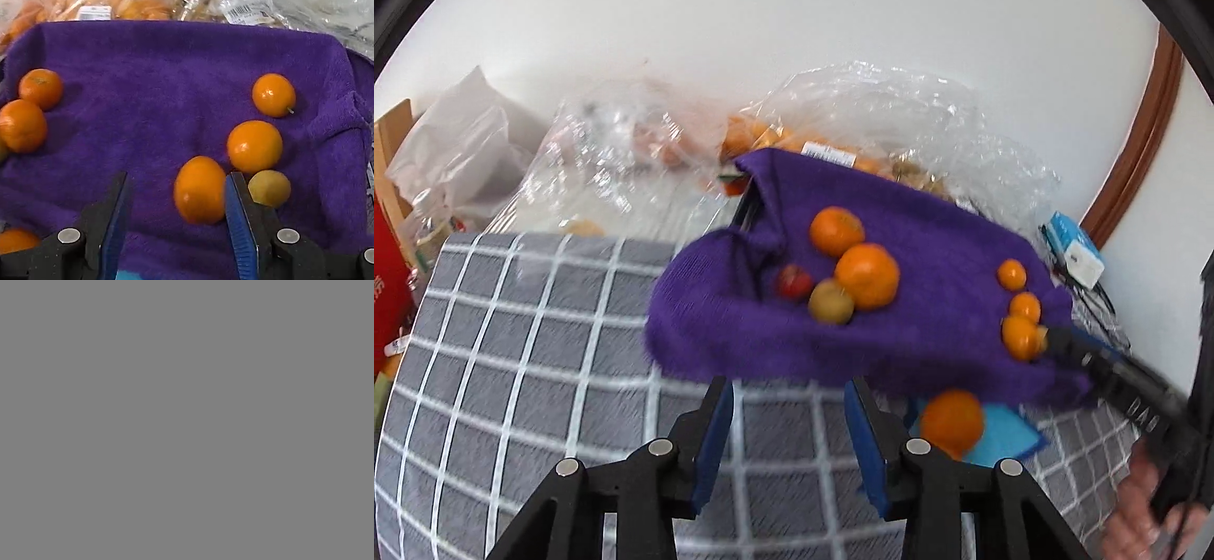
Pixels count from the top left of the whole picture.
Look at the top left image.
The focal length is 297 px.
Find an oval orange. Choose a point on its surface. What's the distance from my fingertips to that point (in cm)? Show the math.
Where the fingertips would meet: at (180, 187), depth ≈ 12.9 cm
Oval orange: at (200, 189), depth ≈ 15.1 cm
Ahead = object depth - fingertip depth = 15.1 - 12.9 = 2.2 cm
Right of the fingertips ≈ 1.1 cm
Down from the fingertips ≈ 0.8 cm
Distance = √(ahead² + right² + down²) = √(2.2² + 1.1² + 0.8²) = 2.6 cm
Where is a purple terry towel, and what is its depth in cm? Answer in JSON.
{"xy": [173, 86], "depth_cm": 25.4}
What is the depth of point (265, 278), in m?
0.064
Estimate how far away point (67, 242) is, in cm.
7.2
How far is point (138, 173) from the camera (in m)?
0.192
